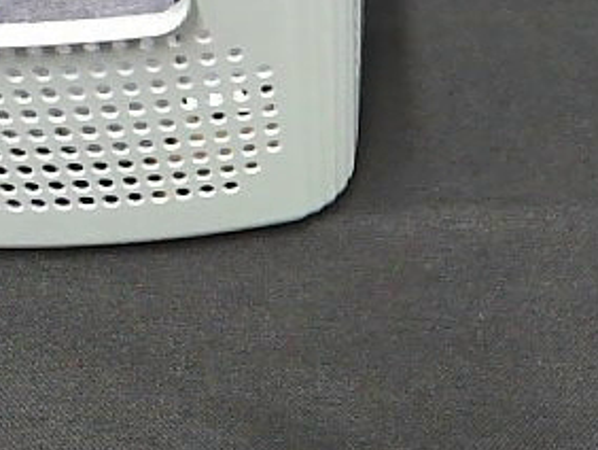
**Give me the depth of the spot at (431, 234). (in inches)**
18.5in

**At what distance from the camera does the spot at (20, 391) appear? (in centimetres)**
42.9cm

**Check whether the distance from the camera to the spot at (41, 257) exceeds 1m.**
Nope

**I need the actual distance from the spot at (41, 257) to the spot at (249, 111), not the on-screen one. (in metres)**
0.125m

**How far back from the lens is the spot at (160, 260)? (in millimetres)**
471mm

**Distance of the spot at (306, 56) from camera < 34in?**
Yep

